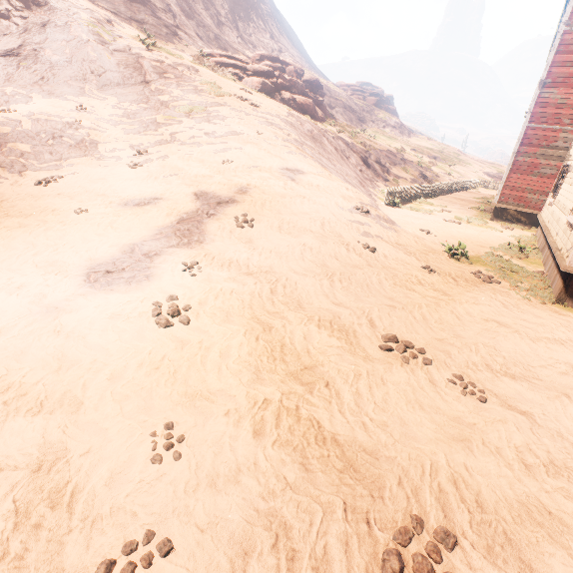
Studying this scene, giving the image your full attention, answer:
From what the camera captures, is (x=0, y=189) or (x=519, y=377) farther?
(x=0, y=189)

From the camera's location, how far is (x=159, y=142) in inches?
514

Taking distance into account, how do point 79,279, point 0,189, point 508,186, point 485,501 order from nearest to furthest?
point 485,501, point 79,279, point 0,189, point 508,186

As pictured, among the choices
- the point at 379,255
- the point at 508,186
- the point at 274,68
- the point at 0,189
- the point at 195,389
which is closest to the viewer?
the point at 195,389

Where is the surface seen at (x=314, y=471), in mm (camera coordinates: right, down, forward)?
(290, 1876, 3321)

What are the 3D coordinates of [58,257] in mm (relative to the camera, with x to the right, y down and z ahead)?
(-4770, -632, 6690)

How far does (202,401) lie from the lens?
3899 millimetres

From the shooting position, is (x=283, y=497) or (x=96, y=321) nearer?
(x=283, y=497)

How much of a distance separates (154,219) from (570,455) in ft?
30.5

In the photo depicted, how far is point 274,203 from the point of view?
33.1 feet

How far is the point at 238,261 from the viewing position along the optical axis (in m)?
7.22

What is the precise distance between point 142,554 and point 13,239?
762cm

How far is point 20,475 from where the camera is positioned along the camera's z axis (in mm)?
2928

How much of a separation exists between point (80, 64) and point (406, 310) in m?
19.5

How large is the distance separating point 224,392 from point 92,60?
19793 mm

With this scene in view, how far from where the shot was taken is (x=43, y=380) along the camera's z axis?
3.93 meters

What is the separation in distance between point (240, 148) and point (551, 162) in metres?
15.5

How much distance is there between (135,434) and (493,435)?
14.0ft

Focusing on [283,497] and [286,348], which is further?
[286,348]

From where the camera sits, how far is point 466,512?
3.15 meters

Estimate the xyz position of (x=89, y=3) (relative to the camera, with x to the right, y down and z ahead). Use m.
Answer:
(-13.81, -19.86, 21.75)

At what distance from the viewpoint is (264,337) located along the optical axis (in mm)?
5141

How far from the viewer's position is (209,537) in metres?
2.68
